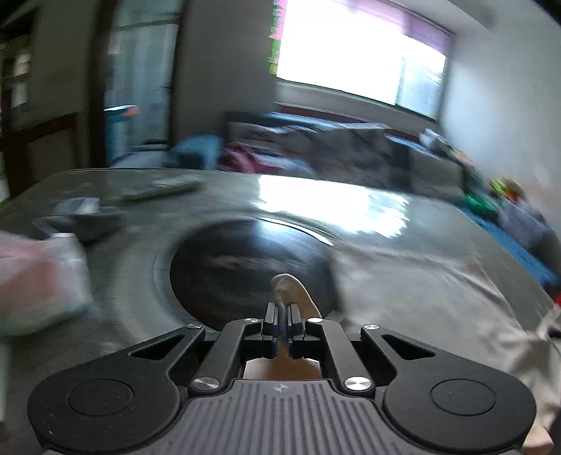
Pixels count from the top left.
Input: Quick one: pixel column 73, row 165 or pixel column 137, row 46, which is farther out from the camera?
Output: pixel column 137, row 46
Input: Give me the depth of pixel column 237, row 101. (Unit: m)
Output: 1.74 meters
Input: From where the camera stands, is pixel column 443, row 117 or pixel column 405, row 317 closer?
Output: pixel column 405, row 317
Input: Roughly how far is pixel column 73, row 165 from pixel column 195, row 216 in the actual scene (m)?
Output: 2.24 meters
